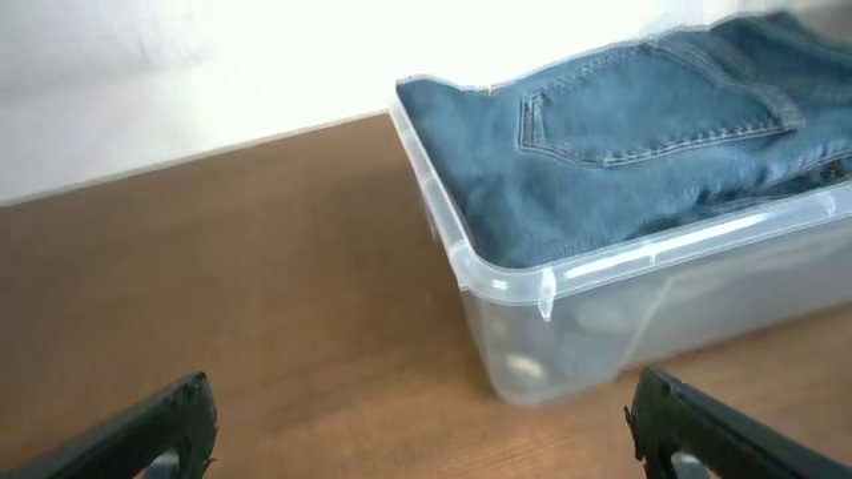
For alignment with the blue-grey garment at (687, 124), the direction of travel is right.
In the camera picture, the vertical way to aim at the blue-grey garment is up.
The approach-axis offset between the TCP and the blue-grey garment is 8 inches.
